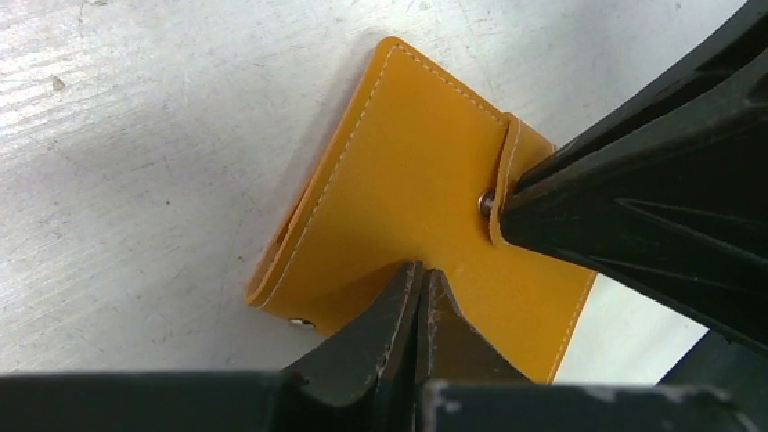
> how far forward must the claw go to be level with the small orange-tan folding card holder seen at (419, 146)
Use centimeters. Just the number.
2.9
> Is the gripper's aim off the small orange-tan folding card holder seen at (419, 146) by no more than 3.7 cm? Return a boolean.
true
